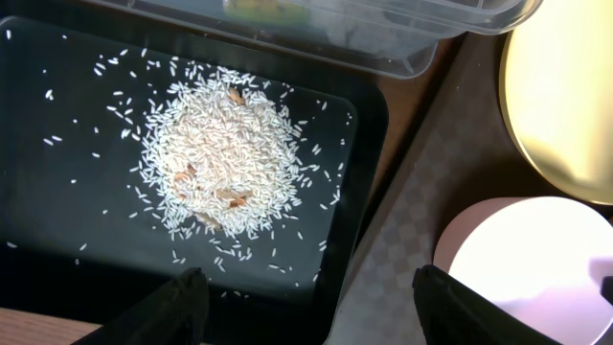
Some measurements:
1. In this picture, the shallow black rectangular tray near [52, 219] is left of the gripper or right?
Should be left.
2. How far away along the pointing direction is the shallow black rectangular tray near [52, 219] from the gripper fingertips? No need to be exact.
Around 4in forward.
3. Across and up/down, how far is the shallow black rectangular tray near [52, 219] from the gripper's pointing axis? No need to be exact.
Move 7in left and 2in down.
